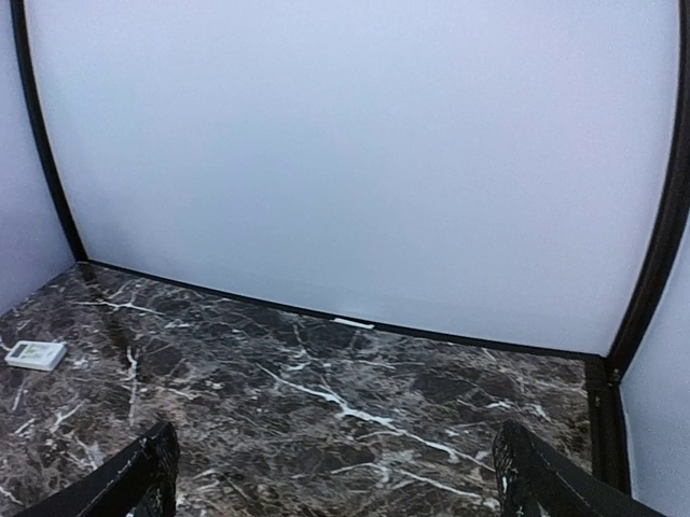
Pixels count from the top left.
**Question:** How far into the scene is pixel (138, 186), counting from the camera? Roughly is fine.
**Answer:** 64 cm.

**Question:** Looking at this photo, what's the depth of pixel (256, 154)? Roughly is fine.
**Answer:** 50 cm.

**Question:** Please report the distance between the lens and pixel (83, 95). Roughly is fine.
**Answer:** 59 cm.

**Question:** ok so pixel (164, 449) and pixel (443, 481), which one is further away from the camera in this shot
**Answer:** Pixel (443, 481).

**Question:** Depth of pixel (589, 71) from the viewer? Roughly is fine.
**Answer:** 29 cm.

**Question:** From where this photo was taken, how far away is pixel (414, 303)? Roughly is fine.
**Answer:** 51 cm.

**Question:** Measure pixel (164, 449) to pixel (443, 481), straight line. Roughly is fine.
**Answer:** 31 cm.

